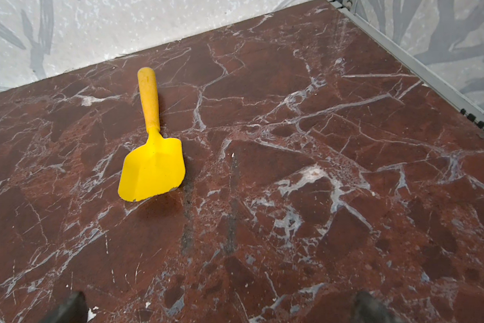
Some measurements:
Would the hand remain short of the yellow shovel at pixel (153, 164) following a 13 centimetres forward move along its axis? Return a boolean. true
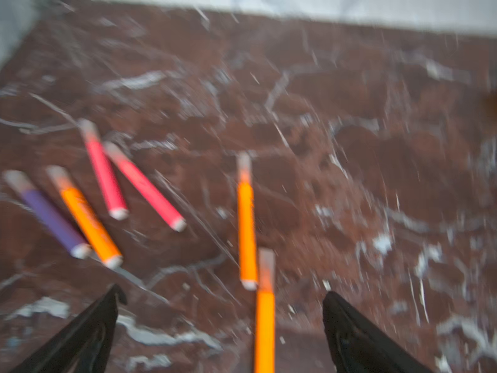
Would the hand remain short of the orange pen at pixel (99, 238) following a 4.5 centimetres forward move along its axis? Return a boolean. true
